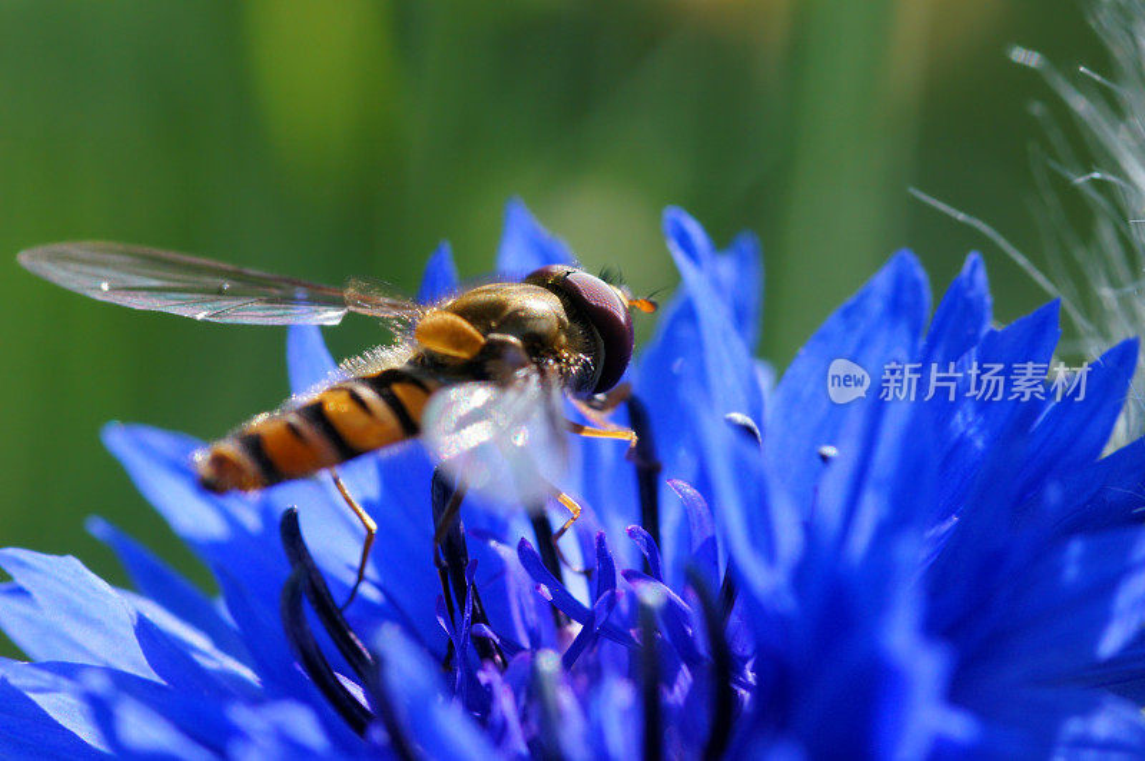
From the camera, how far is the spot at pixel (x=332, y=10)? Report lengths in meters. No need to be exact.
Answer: 0.06
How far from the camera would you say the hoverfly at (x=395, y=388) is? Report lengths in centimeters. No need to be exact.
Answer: 4
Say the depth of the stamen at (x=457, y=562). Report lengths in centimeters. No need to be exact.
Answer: 4
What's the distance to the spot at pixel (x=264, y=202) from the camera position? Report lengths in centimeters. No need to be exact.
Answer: 6
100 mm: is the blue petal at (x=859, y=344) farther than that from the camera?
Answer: no
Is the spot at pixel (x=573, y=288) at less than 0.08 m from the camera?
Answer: yes
